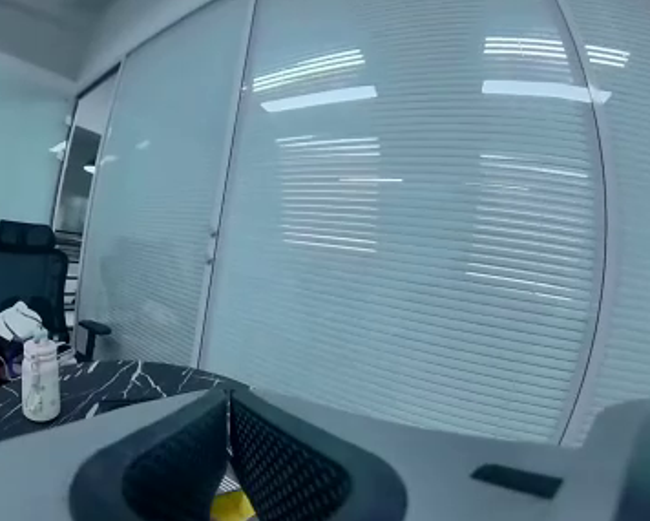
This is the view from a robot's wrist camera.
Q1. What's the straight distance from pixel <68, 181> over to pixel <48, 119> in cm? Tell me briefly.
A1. The real-world distance between pixel <68, 181> and pixel <48, 119> is approximately 59.8cm.

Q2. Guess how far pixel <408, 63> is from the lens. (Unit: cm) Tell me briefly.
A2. Pixel <408, 63> lies at roughly 73.6cm from the camera.

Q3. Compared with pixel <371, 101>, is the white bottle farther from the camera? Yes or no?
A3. no

